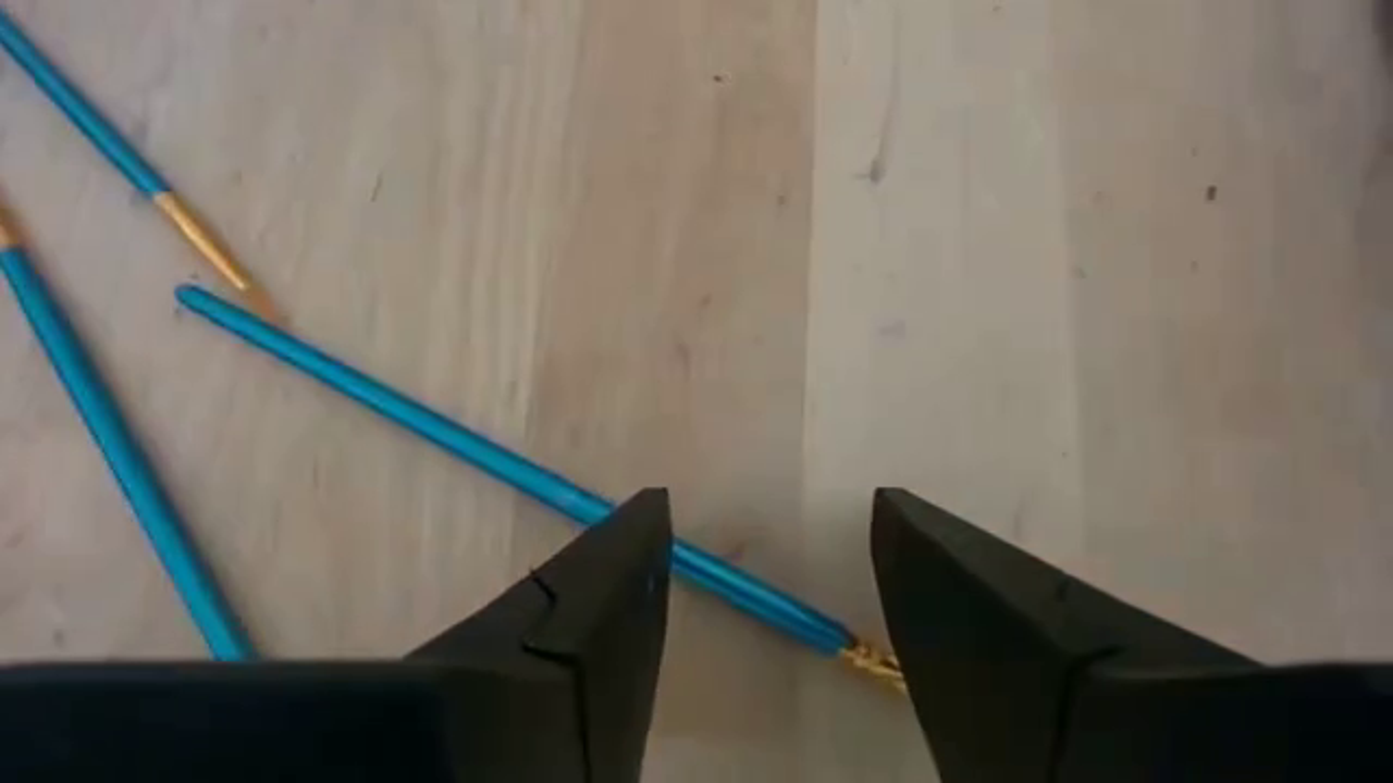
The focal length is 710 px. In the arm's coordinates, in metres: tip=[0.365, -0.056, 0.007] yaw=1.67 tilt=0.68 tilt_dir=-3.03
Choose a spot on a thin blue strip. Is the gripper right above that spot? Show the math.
Thin blue strip: at (127, 464)
Spot straight below the gripper: (764, 523)
Offset right in the image ≈ -0.109 m
Offset up in the image ≈ 0.010 m
Image right, in the arm's axes = (cos(yaw), sin(yaw)) = (cos(1.67), sin(1.67)) = (-0.099, 0.995)
Image up, in the arm's axes = (-sin(yaw), cos(yaw)) = (-0.995, -0.099)
Move = offset right * image right + offset up * image up = -0.109 * (-0.099, 0.995) + 0.010 * (-0.995, -0.099) = (0.001, -0.109) m
Target = tip + move = (0.365, -0.056) + (0.001, -0.109) = (0.366, -0.165) m
Distance to move = sqrt(0.001^2 + (-0.109)^2) = 0.109 m
Lined up (within 0.02 m)? 0.109 >= 0.02, so no
